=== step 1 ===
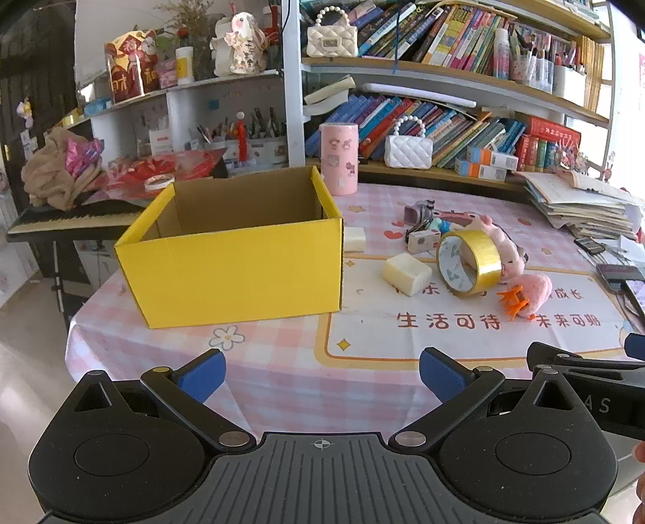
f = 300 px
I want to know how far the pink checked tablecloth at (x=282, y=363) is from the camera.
29.2 cm

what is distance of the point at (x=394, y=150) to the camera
70.4 cm

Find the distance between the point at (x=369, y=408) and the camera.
28.9 cm

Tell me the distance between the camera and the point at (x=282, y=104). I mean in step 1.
89.5 cm

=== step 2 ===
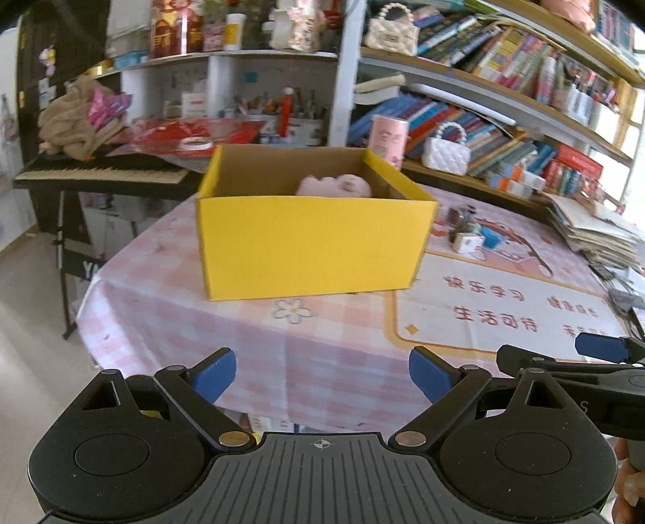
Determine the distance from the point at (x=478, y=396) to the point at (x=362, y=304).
25.9 cm

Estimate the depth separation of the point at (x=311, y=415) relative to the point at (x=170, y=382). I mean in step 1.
22.6 cm

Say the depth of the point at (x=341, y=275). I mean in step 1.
32.5 cm

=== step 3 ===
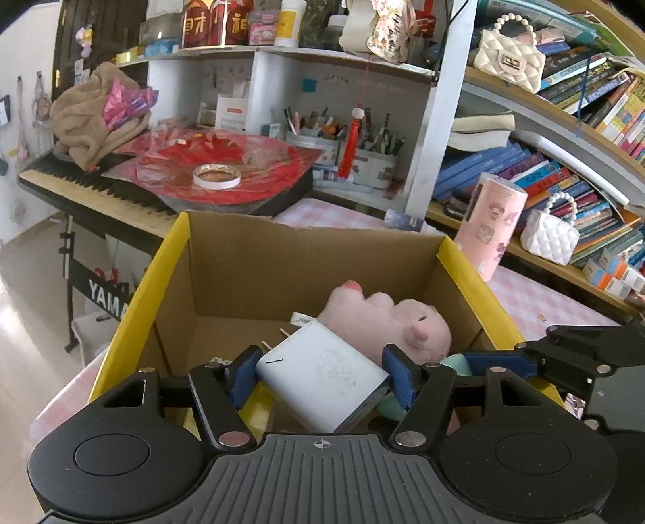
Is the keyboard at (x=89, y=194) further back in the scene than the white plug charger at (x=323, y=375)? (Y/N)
Y

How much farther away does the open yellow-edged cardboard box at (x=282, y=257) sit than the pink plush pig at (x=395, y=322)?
3.7 cm

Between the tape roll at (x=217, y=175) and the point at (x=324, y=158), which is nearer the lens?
The tape roll at (x=217, y=175)

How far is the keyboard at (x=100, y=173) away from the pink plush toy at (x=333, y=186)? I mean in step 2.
62.9 cm

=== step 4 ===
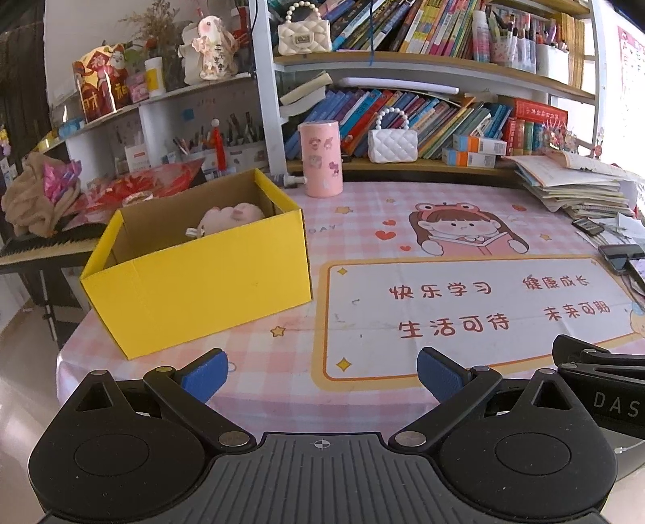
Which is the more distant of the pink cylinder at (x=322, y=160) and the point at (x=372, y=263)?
The pink cylinder at (x=322, y=160)

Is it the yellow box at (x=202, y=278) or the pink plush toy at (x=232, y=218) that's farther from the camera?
The pink plush toy

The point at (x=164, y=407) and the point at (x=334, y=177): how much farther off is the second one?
55.2 cm

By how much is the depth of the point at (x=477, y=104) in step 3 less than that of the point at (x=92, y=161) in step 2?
9.5 cm

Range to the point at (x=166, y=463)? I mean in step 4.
4.7 cm

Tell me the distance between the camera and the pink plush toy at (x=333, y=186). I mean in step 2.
39.7 cm

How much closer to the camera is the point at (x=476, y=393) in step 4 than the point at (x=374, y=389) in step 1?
20.0 cm

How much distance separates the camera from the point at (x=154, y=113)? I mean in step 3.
71.0 cm

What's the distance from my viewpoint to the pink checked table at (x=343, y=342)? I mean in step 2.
28.6 cm

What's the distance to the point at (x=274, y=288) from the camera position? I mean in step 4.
32.8 cm

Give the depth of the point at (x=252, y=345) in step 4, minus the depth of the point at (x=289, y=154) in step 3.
-24.8 cm

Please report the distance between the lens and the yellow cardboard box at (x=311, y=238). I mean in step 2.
28.6 cm

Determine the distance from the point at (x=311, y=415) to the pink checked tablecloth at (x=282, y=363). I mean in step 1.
7.4 cm

